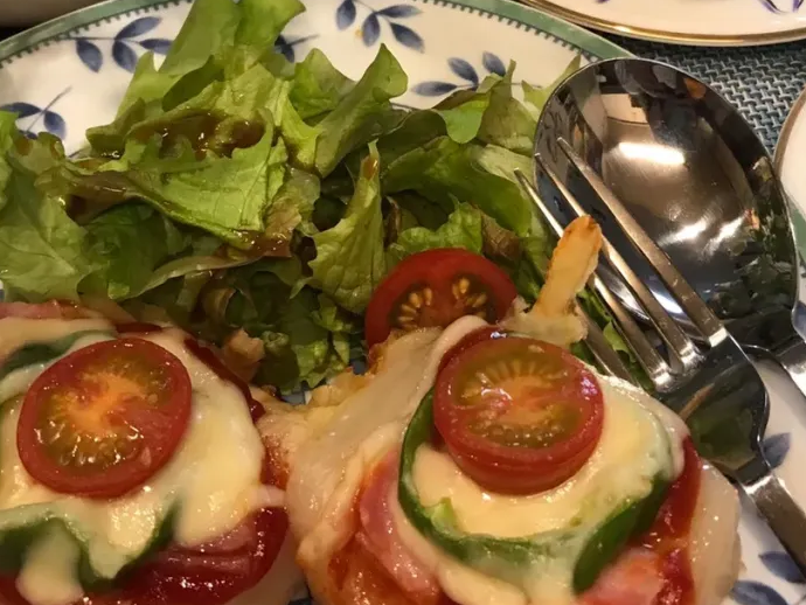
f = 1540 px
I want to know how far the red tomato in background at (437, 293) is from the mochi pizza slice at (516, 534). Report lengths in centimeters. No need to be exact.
6 centimeters
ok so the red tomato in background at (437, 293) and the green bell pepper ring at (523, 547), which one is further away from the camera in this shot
The red tomato in background
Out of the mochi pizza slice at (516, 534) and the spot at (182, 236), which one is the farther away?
The spot at (182, 236)
